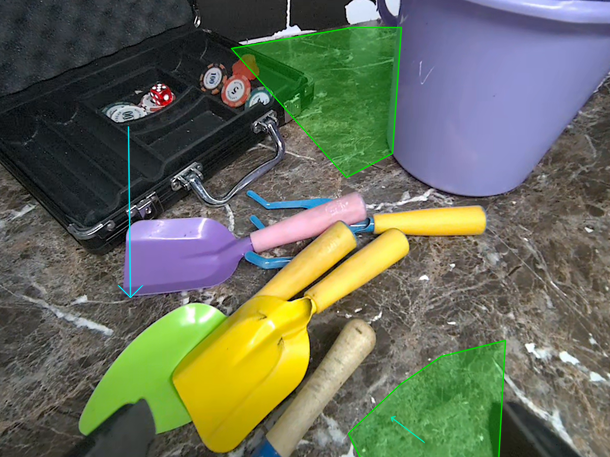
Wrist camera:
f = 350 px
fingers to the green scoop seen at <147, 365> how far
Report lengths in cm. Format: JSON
{"result_cm": 18.2}

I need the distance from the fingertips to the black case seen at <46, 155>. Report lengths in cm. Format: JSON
{"result_cm": 39.7}

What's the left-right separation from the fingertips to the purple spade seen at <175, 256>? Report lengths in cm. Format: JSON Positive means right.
{"right_cm": -11.8}

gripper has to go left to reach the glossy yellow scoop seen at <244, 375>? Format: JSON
{"result": true}

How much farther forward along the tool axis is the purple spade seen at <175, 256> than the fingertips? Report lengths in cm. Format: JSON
{"result_cm": 18.1}

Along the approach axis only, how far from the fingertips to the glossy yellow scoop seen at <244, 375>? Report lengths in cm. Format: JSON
{"result_cm": 9.3}

